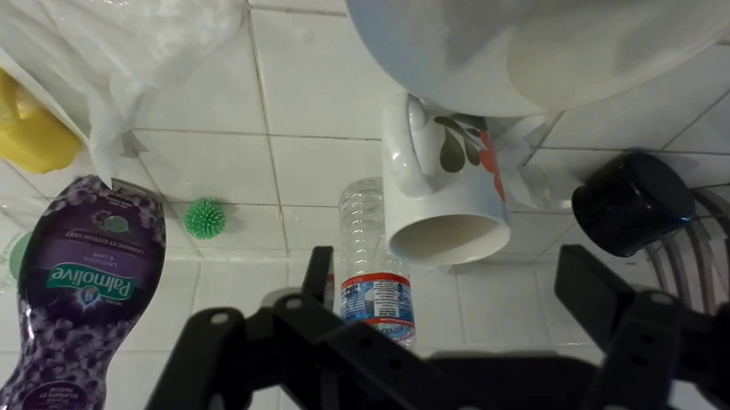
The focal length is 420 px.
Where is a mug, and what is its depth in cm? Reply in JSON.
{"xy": [447, 225], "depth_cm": 31.5}
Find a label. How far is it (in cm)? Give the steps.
Pixel: (376, 292)
Edge pixels: (341, 306), (412, 306)
Apparent size = 412 - 341 = 71 px
True size ≈ 5.7 cm
Depth = focal length × true size / apparent size = 420 × 5.7 / 71 = 33.7 cm
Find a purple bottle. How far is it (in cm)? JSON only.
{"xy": [94, 254], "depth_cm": 33.9}
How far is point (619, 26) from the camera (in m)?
0.230
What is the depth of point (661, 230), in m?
0.333
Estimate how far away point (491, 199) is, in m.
0.252
